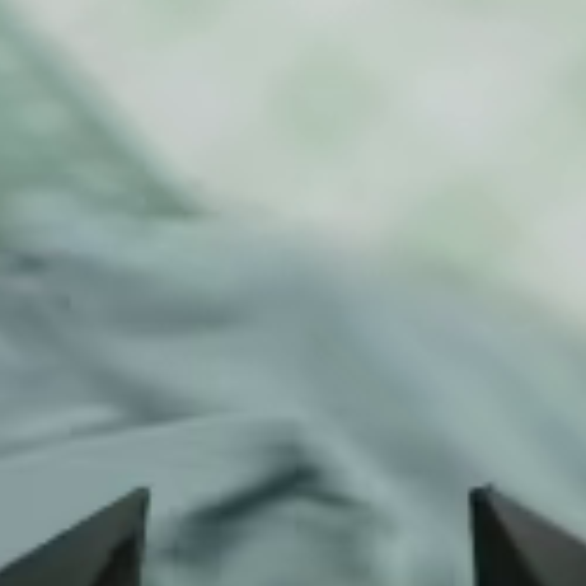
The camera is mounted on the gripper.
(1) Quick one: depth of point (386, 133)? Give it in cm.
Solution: Point (386, 133) sits about 39.9 centimetres away.
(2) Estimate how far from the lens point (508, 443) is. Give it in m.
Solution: It's about 0.376 metres away.
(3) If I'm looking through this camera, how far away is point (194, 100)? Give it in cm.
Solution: About 41.1 centimetres from the camera.
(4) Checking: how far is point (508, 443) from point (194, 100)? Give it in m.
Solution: approx 0.173 metres
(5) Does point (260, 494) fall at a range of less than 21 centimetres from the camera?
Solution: No
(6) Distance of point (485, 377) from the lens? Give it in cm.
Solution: 38.0 centimetres or so.
